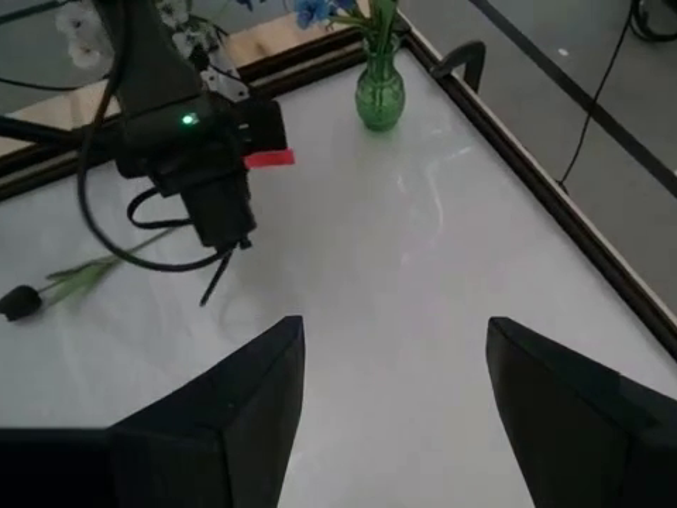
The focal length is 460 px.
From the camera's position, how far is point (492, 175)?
0.640 meters

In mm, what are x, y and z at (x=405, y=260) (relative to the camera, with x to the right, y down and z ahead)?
(86, 8, 586)

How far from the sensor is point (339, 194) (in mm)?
643

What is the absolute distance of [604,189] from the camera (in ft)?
5.233

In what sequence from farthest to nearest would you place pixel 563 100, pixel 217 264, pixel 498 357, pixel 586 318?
pixel 563 100, pixel 217 264, pixel 586 318, pixel 498 357

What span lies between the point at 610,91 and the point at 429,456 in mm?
1890

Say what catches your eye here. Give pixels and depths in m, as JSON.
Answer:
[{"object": "flower", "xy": [58, 284], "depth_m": 0.603}]

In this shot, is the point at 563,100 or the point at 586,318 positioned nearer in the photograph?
the point at 586,318

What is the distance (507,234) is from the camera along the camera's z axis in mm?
594

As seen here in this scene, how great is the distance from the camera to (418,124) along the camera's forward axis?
0.694m

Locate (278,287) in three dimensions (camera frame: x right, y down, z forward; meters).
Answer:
(-0.075, 0.042, 0.581)

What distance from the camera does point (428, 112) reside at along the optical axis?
706mm

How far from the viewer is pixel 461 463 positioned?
469mm

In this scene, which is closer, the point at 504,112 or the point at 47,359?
the point at 47,359

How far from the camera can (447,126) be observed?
68.9 cm

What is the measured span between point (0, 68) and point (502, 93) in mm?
2230

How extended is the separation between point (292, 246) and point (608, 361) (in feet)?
1.321

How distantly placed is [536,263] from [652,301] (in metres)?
0.137
